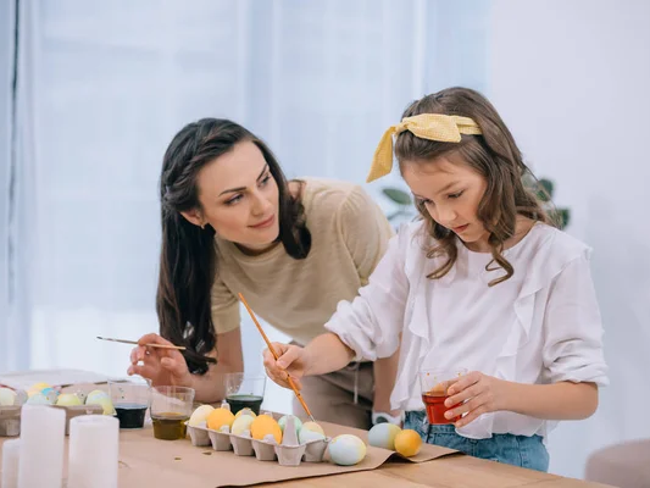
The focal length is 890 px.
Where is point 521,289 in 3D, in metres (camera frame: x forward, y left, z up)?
(1.93, -0.42, -0.10)

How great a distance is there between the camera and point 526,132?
4.41 metres

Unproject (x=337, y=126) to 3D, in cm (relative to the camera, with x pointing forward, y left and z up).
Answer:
(513, -7, 68)

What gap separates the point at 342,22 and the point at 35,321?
7.70ft

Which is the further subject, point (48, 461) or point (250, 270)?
point (250, 270)

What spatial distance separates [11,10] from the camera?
417 centimetres

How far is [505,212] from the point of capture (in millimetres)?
1901

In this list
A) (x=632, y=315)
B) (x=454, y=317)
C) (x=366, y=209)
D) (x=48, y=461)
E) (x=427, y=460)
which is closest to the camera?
(x=48, y=461)

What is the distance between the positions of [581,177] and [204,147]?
92.9 inches

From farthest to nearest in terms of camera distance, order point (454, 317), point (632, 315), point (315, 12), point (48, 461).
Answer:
point (315, 12)
point (632, 315)
point (454, 317)
point (48, 461)

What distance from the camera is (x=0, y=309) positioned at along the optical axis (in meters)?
4.22

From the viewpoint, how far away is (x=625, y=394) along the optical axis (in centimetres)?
406

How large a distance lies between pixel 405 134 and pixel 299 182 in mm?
761

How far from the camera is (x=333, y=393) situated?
288 centimetres

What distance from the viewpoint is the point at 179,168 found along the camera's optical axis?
7.89ft

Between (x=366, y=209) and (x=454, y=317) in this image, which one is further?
(x=366, y=209)

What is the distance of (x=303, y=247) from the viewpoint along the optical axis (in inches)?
101

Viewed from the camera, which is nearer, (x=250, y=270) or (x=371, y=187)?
(x=250, y=270)

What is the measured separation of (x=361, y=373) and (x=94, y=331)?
2.04m

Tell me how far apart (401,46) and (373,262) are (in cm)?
295

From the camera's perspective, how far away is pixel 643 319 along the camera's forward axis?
396 centimetres

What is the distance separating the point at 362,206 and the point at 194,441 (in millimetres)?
1045

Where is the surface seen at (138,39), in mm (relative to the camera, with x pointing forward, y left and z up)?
(4449, 933, 1021)
